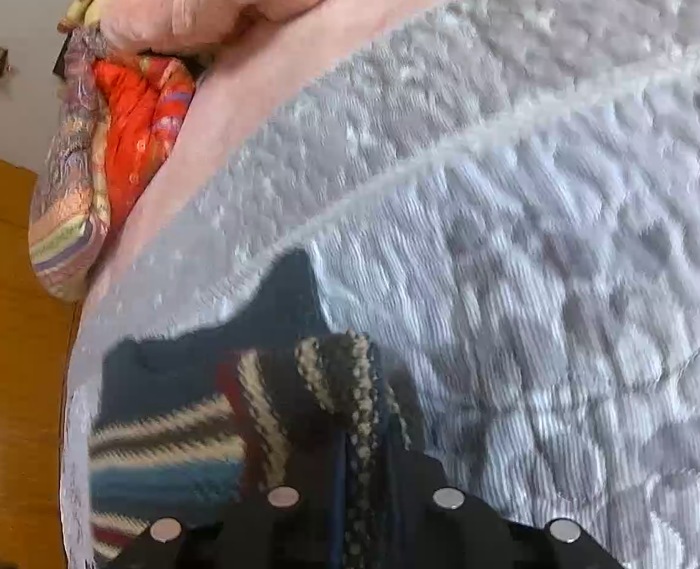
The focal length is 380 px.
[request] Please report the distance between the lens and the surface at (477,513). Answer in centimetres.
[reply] Roughly 6.5 cm
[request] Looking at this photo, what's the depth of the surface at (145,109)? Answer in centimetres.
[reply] Roughly 63.4 cm
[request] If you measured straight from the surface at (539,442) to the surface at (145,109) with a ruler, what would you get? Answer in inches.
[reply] Roughly 32.6 in
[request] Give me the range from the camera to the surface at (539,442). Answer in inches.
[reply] Roughly 3.7 in
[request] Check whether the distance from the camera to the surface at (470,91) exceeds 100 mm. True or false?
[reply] True
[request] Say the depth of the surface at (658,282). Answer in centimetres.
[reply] Roughly 8.3 cm
